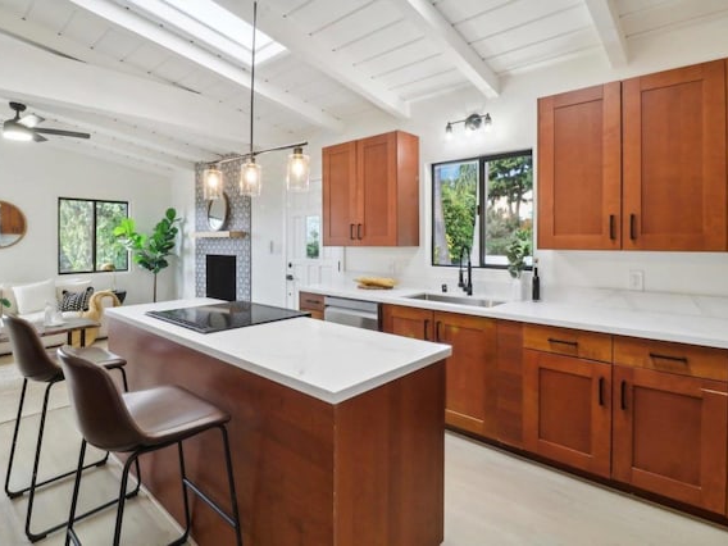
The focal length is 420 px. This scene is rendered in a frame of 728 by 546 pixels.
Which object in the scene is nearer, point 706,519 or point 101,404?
point 101,404

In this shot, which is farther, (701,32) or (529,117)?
(529,117)

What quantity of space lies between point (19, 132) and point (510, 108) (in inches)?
174

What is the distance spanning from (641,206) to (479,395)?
147 cm

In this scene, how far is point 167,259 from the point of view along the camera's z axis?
7.60m

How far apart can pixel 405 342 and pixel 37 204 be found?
666 centimetres

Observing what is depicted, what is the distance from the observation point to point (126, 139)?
573 centimetres

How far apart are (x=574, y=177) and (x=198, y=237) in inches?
219

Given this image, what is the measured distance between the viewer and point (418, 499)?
165cm

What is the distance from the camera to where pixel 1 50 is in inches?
138

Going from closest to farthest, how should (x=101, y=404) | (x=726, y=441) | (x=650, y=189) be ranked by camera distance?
(x=101, y=404) < (x=726, y=441) < (x=650, y=189)

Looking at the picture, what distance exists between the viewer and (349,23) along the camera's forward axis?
112 inches

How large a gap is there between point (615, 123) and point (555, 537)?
7.17ft

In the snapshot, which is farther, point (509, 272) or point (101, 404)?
point (509, 272)

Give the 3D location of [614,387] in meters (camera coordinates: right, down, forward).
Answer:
(1.30, 0.60, 2.21)

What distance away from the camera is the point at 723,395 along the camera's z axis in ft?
6.29

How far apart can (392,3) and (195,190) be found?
5.43 m

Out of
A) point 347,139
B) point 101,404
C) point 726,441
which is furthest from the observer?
point 347,139

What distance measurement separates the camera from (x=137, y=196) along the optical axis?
7206mm

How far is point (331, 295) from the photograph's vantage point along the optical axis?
3636 millimetres

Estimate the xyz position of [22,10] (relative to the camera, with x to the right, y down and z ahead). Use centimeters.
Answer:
(-260, -200, 323)

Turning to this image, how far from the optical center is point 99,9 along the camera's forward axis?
2.99 metres

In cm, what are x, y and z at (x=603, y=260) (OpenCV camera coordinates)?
(159, -8, 282)
